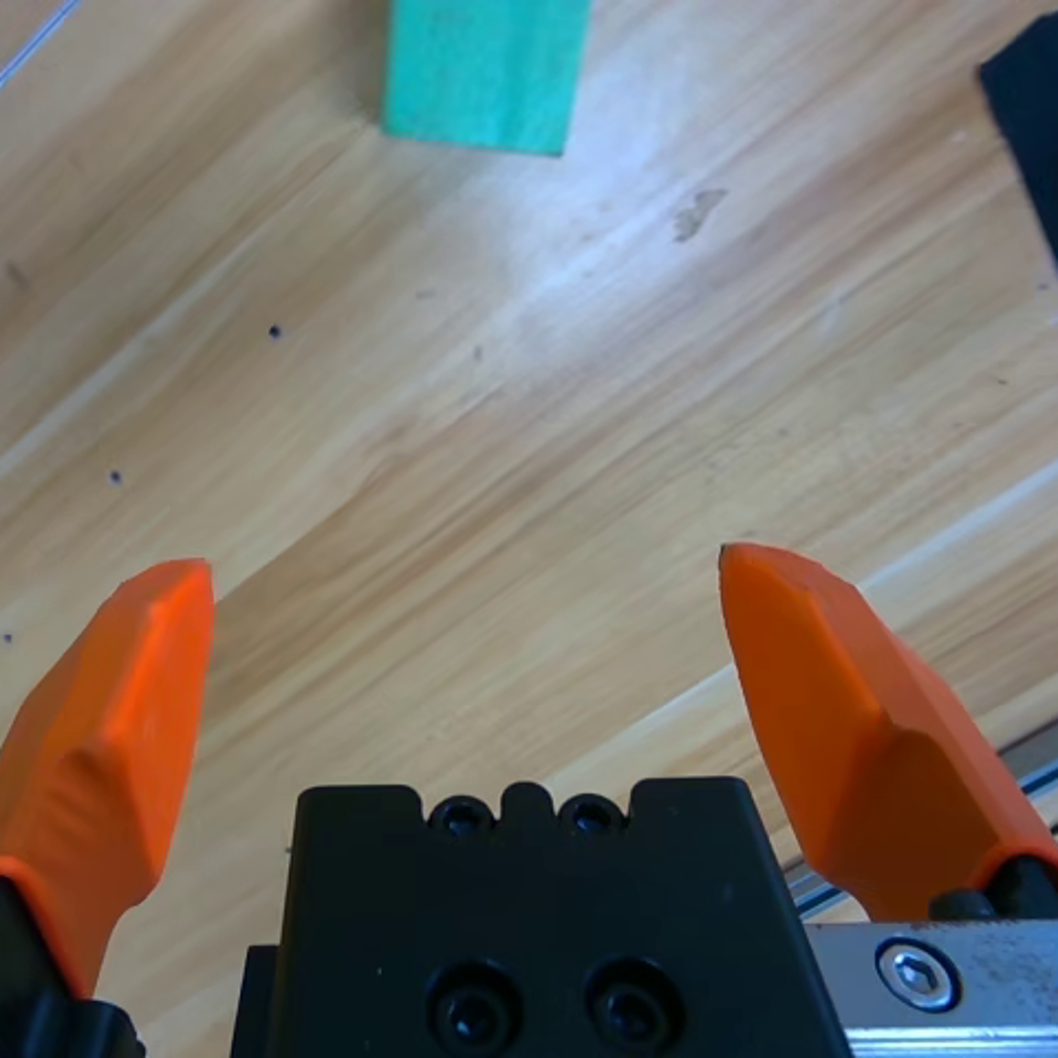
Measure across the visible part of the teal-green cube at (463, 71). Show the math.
Actual size ≈ 4.1 cm
Edge pixels: (384, 66), (578, 79)
Apparent size = √((578 - 384)² + (79 - 66)²) = 194 px
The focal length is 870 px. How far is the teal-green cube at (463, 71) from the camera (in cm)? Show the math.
Depth = focal length · actual size / apparent size = 870 · 4.1 / 194 = 18.4 cm
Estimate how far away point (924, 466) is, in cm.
28.3
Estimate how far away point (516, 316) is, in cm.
25.0
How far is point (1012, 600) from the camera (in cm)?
31.2
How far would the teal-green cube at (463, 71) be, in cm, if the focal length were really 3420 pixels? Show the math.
Depth = focal length · actual size / apparent size = 3420 · 4.1 / 194 = 72.3 cm
